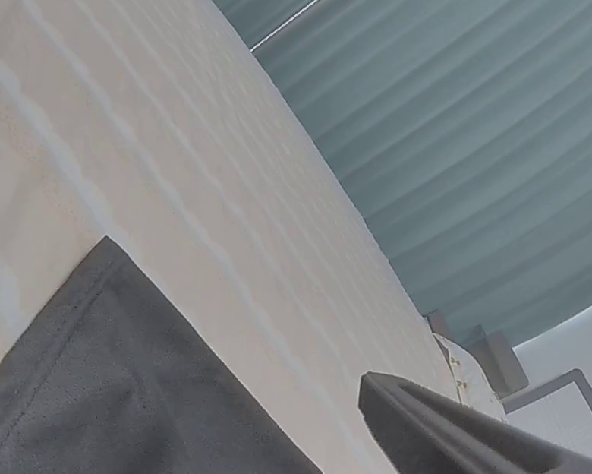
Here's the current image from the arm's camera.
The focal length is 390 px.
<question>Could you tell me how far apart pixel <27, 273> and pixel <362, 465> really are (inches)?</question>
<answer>12.8 in</answer>
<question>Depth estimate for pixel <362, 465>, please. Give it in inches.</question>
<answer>13.3 in</answer>
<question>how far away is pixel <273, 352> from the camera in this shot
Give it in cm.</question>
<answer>28.4 cm</answer>
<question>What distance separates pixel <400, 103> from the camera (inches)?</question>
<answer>55.9 in</answer>
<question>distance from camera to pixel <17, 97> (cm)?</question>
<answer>15.7 cm</answer>
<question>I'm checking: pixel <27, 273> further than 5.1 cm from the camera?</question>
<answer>yep</answer>
